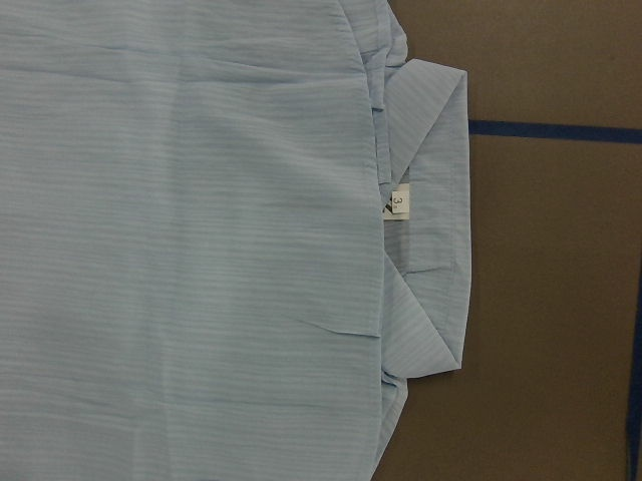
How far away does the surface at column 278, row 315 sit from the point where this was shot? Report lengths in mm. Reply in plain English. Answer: From the viewpoint of this photo, the surface at column 278, row 315 is 330mm away.
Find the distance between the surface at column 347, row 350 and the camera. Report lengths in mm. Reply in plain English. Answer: From the lens, the surface at column 347, row 350 is about 321mm away.
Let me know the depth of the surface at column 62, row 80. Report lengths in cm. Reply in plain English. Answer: The surface at column 62, row 80 appears at a camera distance of 35.8cm.
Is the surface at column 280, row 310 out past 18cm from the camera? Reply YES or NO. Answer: YES
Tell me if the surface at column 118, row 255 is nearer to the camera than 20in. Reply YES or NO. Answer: YES
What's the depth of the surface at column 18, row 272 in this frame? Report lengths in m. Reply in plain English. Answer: The distance between the lens and the surface at column 18, row 272 is 0.356m.
